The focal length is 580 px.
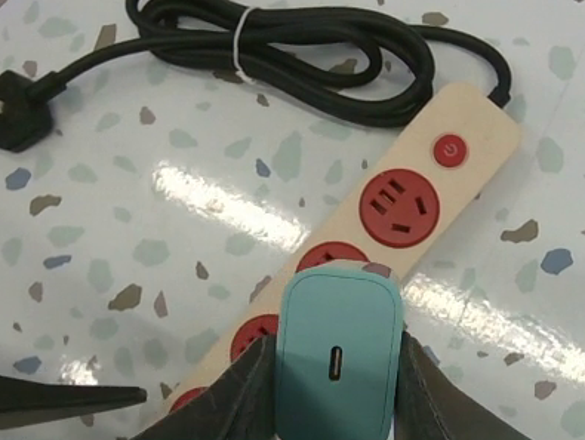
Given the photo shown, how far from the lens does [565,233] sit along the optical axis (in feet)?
0.919

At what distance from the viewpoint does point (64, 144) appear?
1.124 feet

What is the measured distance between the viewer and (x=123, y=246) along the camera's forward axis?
32.3 centimetres

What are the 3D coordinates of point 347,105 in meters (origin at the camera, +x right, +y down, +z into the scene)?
(0.028, -0.056, 0.297)

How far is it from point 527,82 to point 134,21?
0.684 feet

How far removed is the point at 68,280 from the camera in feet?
1.065

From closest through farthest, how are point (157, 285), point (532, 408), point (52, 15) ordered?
point (532, 408)
point (157, 285)
point (52, 15)

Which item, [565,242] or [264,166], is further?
[264,166]

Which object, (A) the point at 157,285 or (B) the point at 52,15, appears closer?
(A) the point at 157,285

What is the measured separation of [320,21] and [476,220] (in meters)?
0.122

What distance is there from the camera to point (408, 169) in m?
0.269

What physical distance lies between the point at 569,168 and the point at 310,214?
5.26 inches

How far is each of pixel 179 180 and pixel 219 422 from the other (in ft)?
0.811

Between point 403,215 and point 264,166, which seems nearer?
point 403,215

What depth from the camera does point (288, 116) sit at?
321mm

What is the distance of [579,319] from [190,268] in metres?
0.200

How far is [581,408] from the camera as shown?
26.1cm

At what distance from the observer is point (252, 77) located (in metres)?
0.312

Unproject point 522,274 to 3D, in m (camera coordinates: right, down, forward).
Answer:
(0.114, 0.027, 0.280)

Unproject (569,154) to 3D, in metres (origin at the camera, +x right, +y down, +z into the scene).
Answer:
(0.140, -0.033, 0.288)

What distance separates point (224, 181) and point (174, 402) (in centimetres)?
11.8

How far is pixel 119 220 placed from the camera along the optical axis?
32.7 cm

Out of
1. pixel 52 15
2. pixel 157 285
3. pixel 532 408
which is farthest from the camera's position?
pixel 52 15
